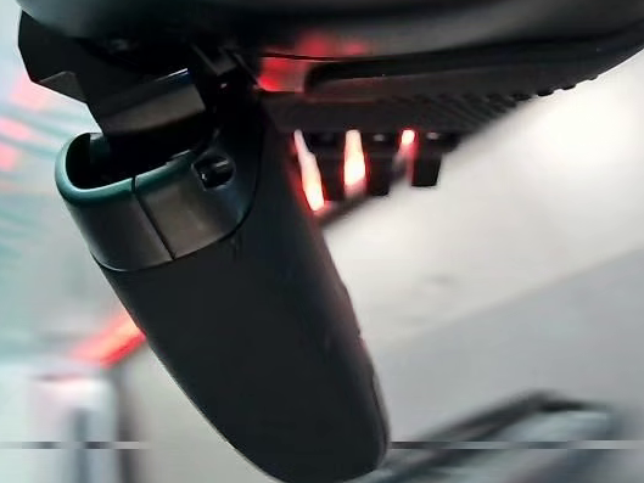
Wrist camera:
- sensor-to-spot at pixel x=340, y=89 distance: 64 millimeters.
- measured distance the spot at pixel x=468, y=63 to the spot at pixel x=329, y=366: 59 millimeters.
- depth of the spot at pixel x=531, y=79: 57 millimeters.
- the spot at pixel x=273, y=324 range from camera: 67 millimeters.
- point-to-point distance the spot at pixel x=340, y=89–the spot at pixel x=531, y=79: 31 millimeters.
- the spot at pixel x=475, y=41 vs the spot at pixel x=329, y=366 nearer camera: The spot at pixel x=475, y=41.
